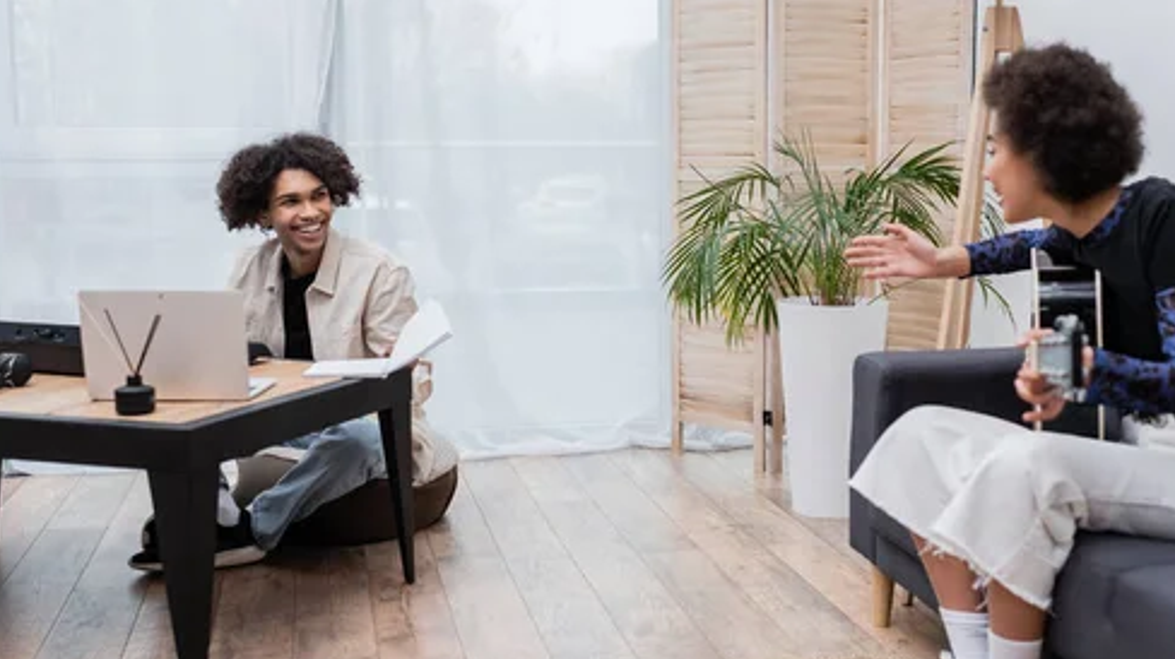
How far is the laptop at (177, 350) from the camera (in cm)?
245.3
